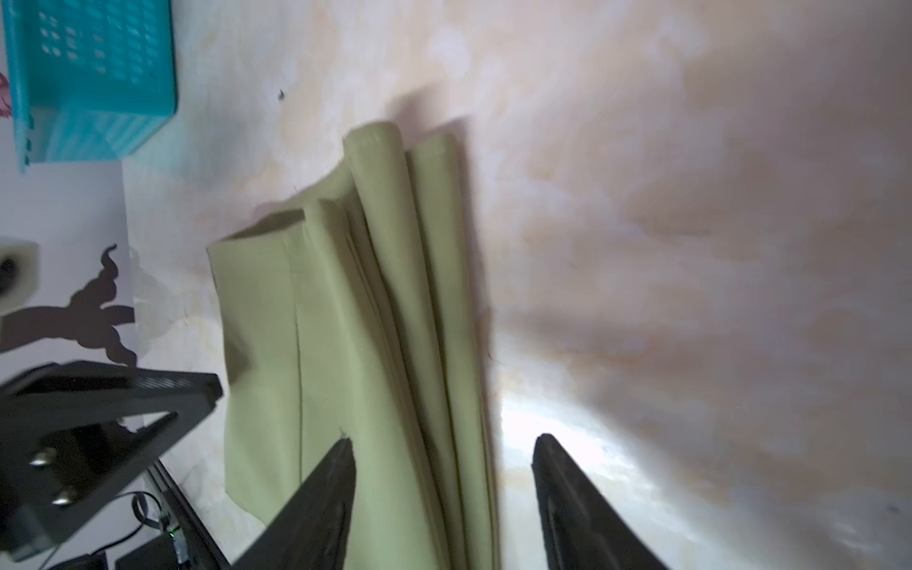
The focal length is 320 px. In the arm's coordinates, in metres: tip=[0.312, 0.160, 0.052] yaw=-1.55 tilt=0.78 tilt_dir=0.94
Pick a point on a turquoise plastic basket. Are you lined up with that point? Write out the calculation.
Turquoise plastic basket: pixel (90, 54)
Spot straight below the gripper: (504, 403)
Gap right in the image ≈ -0.353 m
Gap up in the image ≈ 0.221 m
Image right, in the arm's axes = (cos(yaw), sin(yaw)) = (cos(-1.55), sin(-1.55)) = (0.021, -1.000)
Image up, in the arm's axes = (-sin(yaw), cos(yaw)) = (1.000, 0.021)
Move = gap right * image right + gap up * image up = -0.353 * (0.021, -1.000) + 0.221 * (1.000, 0.021) = (0.214, 0.358) m
New position = tip + move = (0.312, 0.160) + (0.214, 0.358) = (0.526, 0.518) m
Distance to move = sqrt(0.214^2 + 0.358^2) = 0.417 m
Lined up (within 0.02 m)? 0.417 >= 0.02, so no
